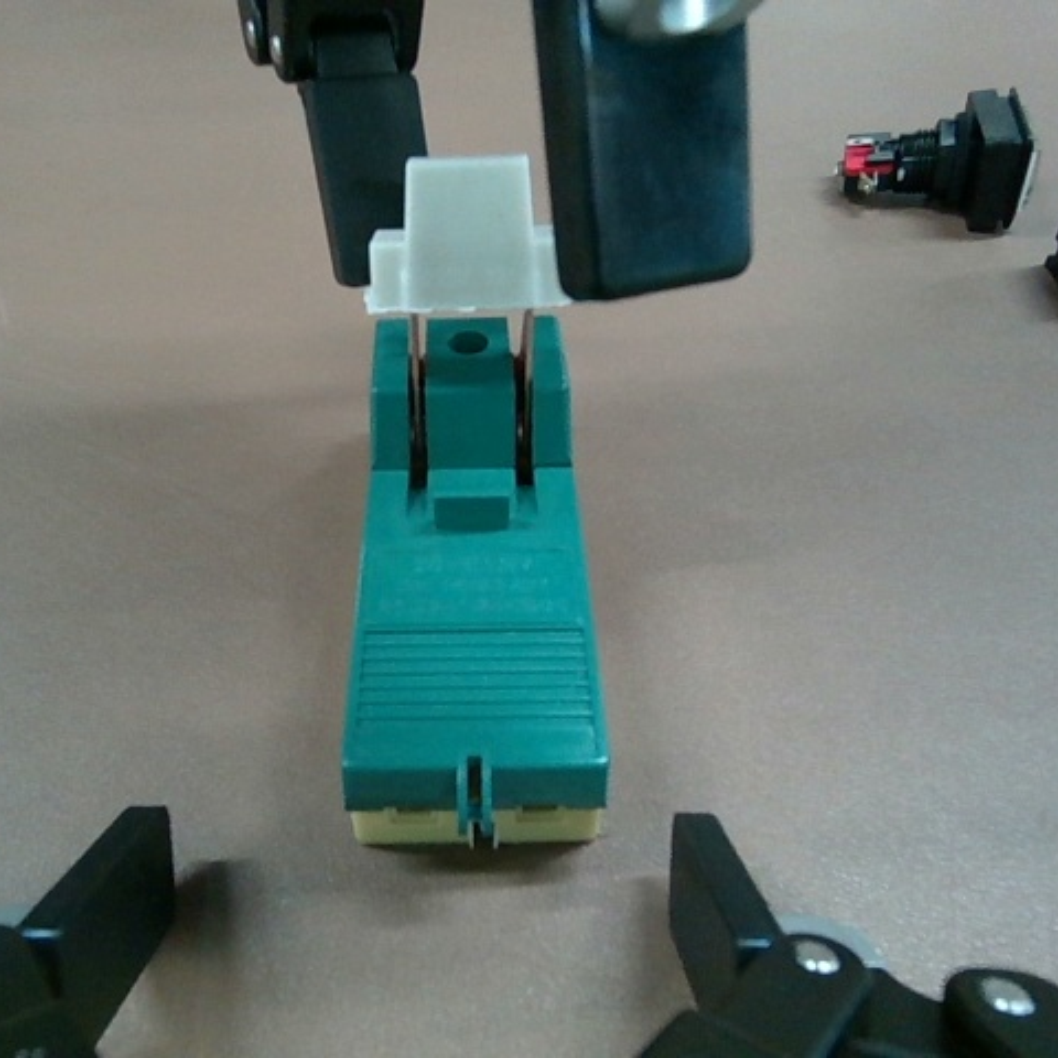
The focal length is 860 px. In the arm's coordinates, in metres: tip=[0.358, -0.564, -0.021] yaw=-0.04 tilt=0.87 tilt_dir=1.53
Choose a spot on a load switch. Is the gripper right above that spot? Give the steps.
Load switch: pixel (472, 640)
Where the gripper would land: (418, 861)
Gap right in the image ≈ 0.012 m
Gap up in the image ≈ 0.022 m
Image right, in the arm's axes = (cos(yaw), sin(yaw)) = (cos(-0.04), sin(-0.04)) = (0.999, -0.040)
Image up, in the arm's axes = (-sin(yaw), cos(yaw)) = (0.040, 0.999)
Move = gap right × image right + gap up × image up = 0.012 × (0.999, -0.040) + 0.022 × (0.040, 0.999) = (0.013, 0.021) m
Goal = tip + move = (0.358, -0.564) + (0.013, 0.021) = (0.371, -0.543) m
Distance to move = √(0.013² + 0.021²) = 0.025 m
Lined up (within 0.02 m)? 0.025 ≥ 0.02, so no
